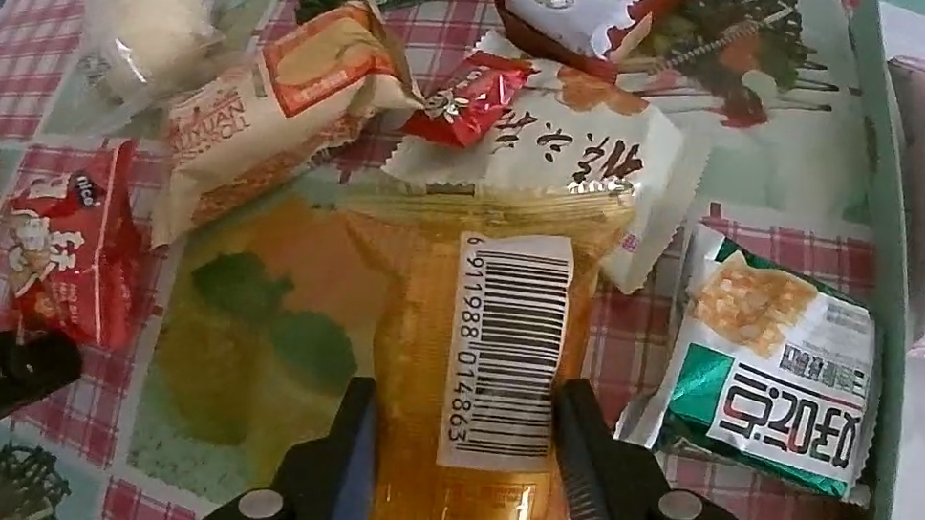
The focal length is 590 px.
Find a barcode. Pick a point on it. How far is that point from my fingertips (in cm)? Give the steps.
Where the fingertips would meet: pixel (467, 400), depth ~ 12.9 cm
Barcode: pixel (512, 283), depth ~ 11.7 cm
Forward = object depth - fingertip depth = 11.7 - 12.9 = -1.2 cm
Right of the fingertips ~ 0.9 cm
Down from the fingertips ~ -2.8 cm
Straight-line distance = sqrt(forward**2 + right**2 + down**2) = sqrt((-1.2)**2 + 0.9**2 + (-2.8)**2) = 3.2 cm
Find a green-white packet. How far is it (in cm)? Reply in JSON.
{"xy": [773, 360], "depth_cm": 13.0}
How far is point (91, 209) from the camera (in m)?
0.170
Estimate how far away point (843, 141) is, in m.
0.177
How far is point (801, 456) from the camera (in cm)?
12.1
